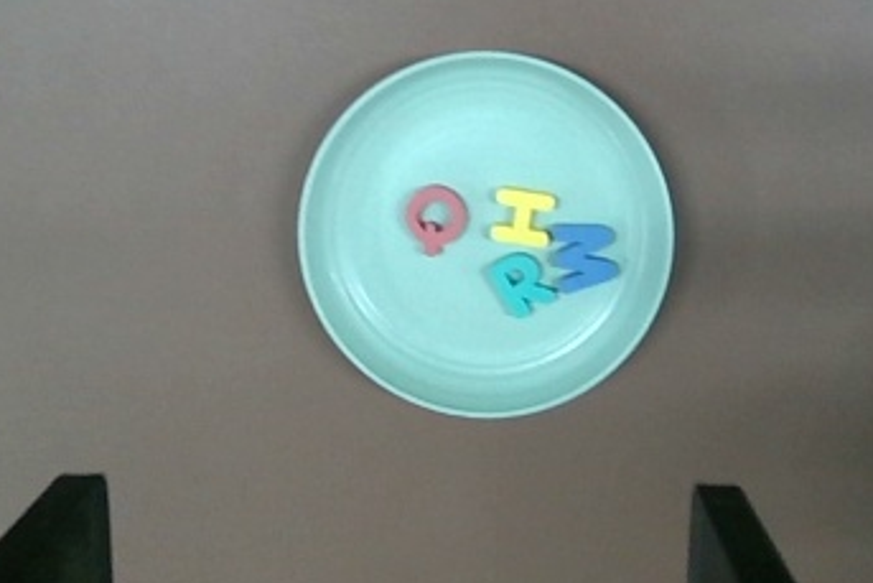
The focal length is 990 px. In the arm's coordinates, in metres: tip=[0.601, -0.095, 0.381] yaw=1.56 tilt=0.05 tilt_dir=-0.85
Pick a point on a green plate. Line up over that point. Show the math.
Green plate: at (482, 322)
Going straight down, the gripper lands at: (471, 190)
Gap right in the image ≈ 0.006 m
Gap up in the image ≈ -0.075 m
Image right, in the arm's axes = (cos(yaw), sin(yaw)) = (cos(1.56), sin(1.56)) = (0.011, 1.000)
Image up, in the arm's axes = (-sin(yaw), cos(yaw)) = (-1.000, 0.011)
Move = gap right × image right + gap up × image up = 0.006 × (0.011, 1.000) + (-0.075) × (-1.000, 0.011) = (0.075, 0.005) m
New position = tip + move = (0.601, -0.095) + (0.075, 0.005) = (0.676, -0.090) m
Distance to move = √(0.075² + 0.005²) = 0.075 m
Lined up already (within 0.02 m)? 0.075 ≥ 0.02, so no
